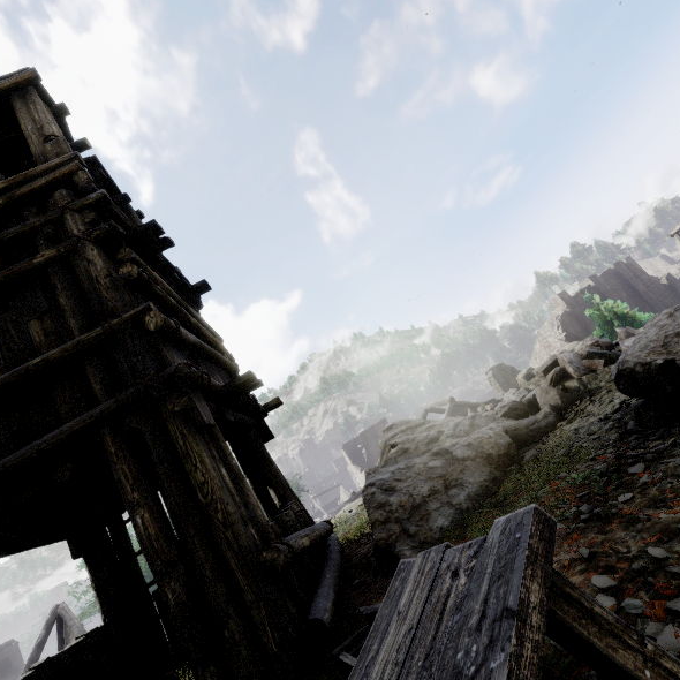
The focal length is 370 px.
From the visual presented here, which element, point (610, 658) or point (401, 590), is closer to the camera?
point (610, 658)

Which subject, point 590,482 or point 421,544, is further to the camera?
point 421,544

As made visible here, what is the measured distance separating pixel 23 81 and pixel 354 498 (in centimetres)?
3472

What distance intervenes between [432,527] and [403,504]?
50 centimetres

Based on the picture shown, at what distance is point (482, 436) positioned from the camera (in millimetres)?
5562

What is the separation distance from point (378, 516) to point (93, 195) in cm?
548

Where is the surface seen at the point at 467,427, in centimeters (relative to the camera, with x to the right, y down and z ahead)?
(221, 152, 644)

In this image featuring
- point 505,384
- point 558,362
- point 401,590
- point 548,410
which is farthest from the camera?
point 505,384

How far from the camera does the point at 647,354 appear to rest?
357 centimetres

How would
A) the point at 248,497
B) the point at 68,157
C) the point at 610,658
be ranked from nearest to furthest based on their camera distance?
1. the point at 610,658
2. the point at 248,497
3. the point at 68,157

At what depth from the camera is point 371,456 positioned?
44943 millimetres

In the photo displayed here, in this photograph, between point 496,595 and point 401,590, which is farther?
point 401,590

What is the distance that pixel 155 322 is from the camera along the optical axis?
12.9ft

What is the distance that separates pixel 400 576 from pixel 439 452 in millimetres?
3708

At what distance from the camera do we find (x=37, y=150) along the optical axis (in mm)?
5348

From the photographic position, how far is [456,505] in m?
4.54

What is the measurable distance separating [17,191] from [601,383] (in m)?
9.46

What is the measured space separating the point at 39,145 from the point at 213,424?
16.8 feet

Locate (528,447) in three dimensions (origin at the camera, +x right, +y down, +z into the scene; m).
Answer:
(2.86, 1.64, 5.66)

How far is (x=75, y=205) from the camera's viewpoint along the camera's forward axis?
464cm

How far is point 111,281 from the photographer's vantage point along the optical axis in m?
4.26

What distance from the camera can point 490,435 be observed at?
562cm

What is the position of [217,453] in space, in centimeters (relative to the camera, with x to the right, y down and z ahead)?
(-137, 127, 408)
